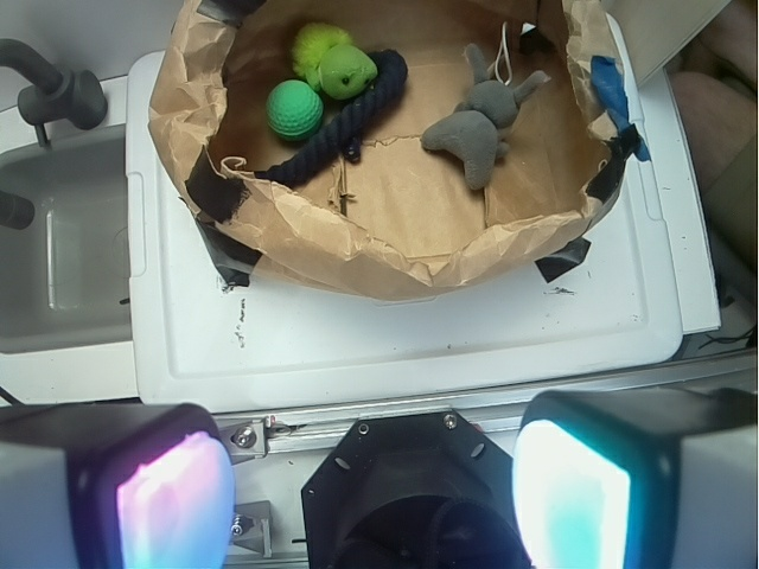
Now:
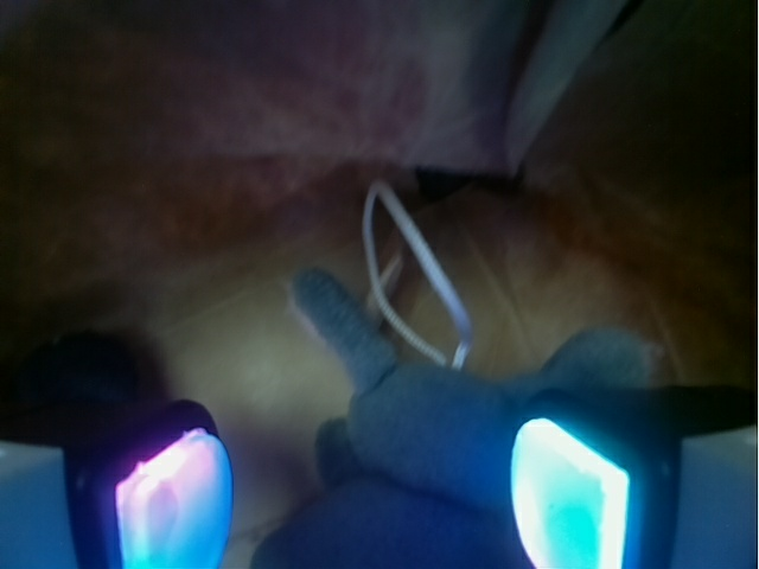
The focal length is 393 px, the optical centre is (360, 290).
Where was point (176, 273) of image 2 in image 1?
[422, 45]
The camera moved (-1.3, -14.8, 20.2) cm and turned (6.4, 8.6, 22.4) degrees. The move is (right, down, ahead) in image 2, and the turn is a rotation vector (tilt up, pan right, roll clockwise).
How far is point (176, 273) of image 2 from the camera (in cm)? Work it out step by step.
Match in image 1: (422, 45)
Lens distortion: too large to triangulate
Estimated depth ≈ 11.2 cm
